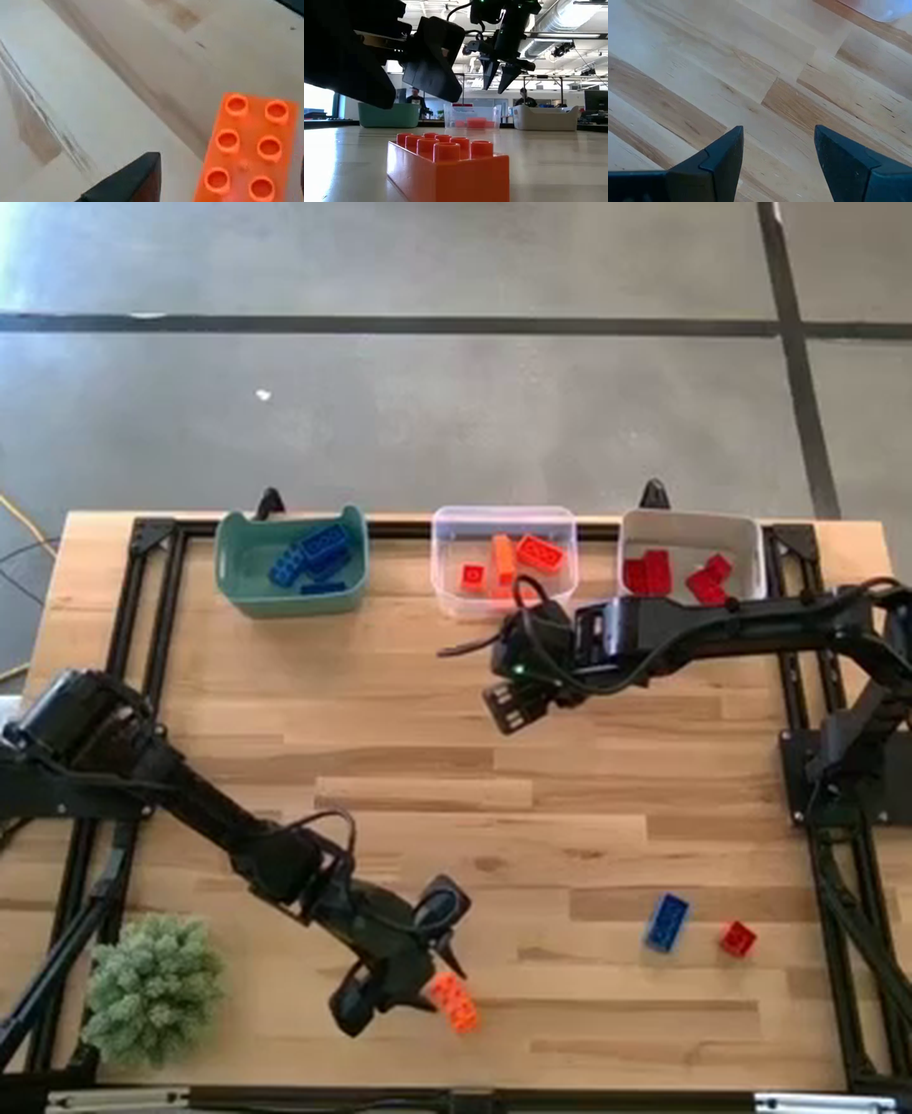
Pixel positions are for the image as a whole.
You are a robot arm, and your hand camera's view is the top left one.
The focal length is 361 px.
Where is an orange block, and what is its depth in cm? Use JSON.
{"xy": [243, 181], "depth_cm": 12.8}
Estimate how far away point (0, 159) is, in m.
0.179
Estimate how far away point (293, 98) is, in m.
0.170
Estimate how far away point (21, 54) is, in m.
0.217
